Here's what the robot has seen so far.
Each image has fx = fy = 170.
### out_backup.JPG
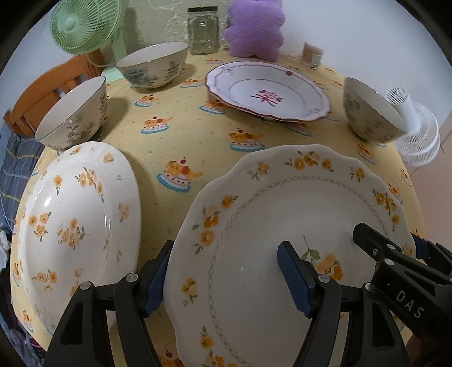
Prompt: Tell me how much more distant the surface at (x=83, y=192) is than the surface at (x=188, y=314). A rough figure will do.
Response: 56 millimetres

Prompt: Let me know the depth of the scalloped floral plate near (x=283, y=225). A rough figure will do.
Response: 130 millimetres

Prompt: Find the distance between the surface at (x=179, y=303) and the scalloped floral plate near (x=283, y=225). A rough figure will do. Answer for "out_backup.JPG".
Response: 93 millimetres

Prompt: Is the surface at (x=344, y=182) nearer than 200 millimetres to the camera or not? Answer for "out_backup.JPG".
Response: Yes

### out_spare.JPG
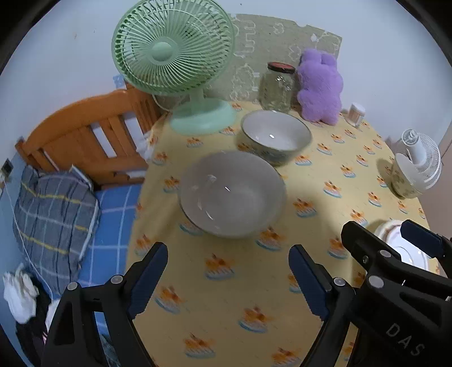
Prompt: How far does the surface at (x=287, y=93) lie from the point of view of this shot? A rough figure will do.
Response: 363 millimetres

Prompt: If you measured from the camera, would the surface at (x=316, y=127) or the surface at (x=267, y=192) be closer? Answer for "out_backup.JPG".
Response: The surface at (x=267, y=192)

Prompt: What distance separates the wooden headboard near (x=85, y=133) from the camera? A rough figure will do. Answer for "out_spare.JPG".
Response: 466 millimetres

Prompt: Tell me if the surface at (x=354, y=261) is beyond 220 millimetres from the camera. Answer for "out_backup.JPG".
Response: No

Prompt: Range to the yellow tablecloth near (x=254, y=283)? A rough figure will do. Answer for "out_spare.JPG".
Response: 207 millimetres

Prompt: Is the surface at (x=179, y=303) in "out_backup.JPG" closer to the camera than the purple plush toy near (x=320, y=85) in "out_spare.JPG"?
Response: Yes

